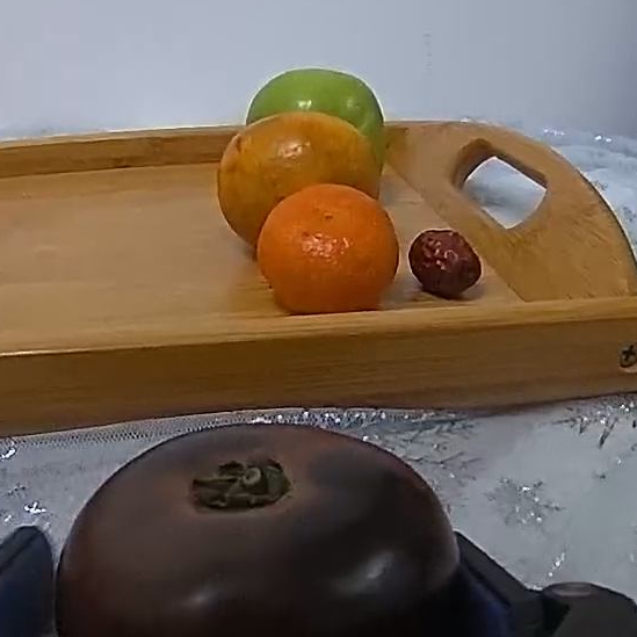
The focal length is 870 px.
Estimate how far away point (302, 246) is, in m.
0.236
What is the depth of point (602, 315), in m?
0.202
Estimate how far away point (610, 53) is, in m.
0.735
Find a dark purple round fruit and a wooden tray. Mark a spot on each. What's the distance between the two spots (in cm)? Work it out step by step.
Dark purple round fruit: at (255, 584), depth ≈ 10.4 cm
Wooden tray: at (81, 281), depth ≈ 28.5 cm
Offset in the image plane ≈ 7.4 cm
Depth offset = 28.5 - 10.4 = 18.1 cm
Total distance = sqrt(offset in the image plane^2 + depth offset^2) = sqrt(7.4^2 + 18.1^2) = 19.6 cm
